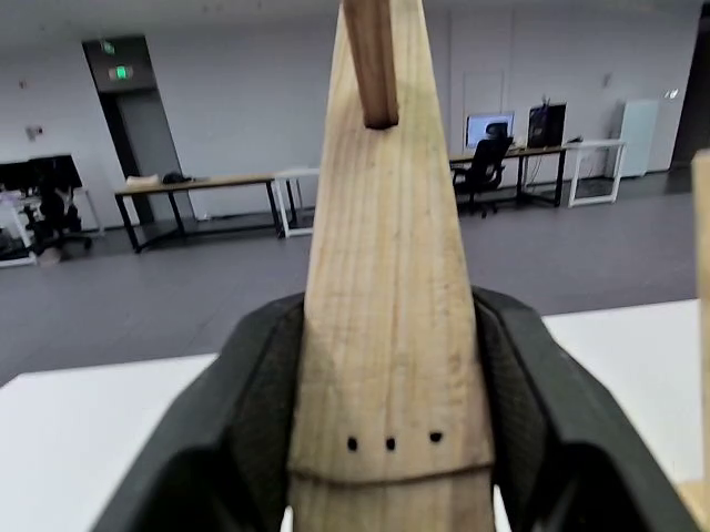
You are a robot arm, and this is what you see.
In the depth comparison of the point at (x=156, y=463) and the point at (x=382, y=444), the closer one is the point at (x=156, y=463).
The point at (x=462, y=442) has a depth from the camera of 6.8 cm.
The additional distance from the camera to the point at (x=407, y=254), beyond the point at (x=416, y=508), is 2.3 cm.
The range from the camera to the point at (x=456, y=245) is 9.0 cm.
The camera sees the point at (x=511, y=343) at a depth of 6.4 cm.
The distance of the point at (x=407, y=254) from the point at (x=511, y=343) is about 3.5 cm.
